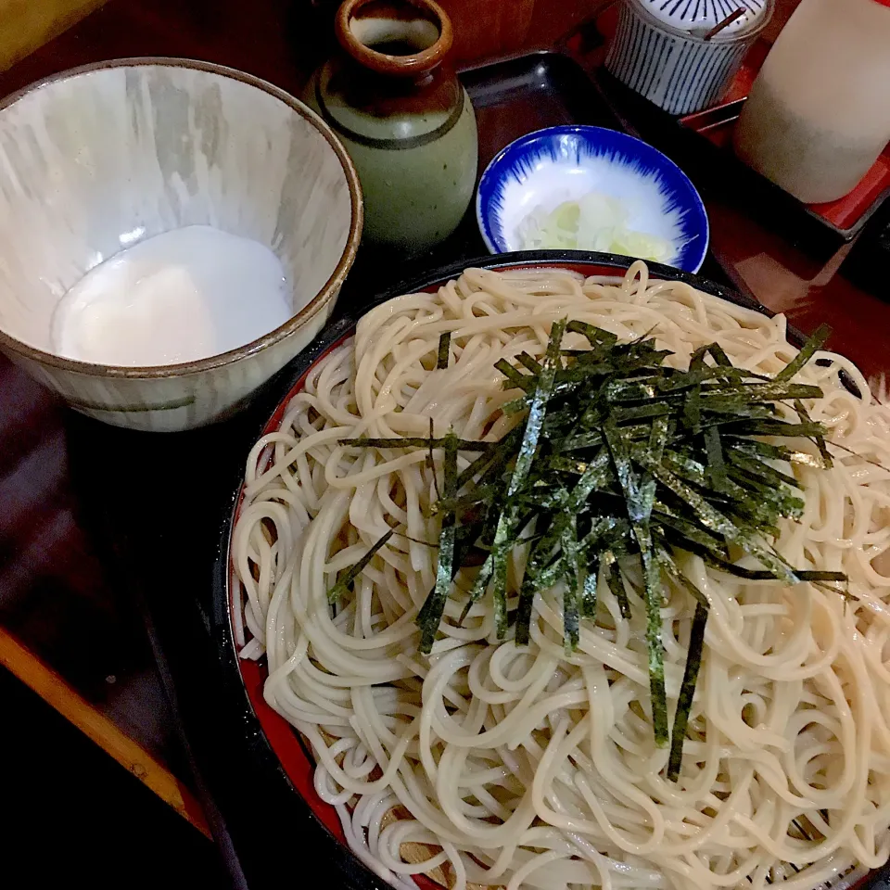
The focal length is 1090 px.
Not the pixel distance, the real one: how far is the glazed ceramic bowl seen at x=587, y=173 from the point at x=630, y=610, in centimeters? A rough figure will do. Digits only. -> 22
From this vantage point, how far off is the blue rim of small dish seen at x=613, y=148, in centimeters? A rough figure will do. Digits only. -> 46
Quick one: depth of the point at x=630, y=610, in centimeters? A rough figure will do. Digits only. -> 32
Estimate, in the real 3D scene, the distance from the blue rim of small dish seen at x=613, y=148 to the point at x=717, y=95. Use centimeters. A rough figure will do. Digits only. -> 8
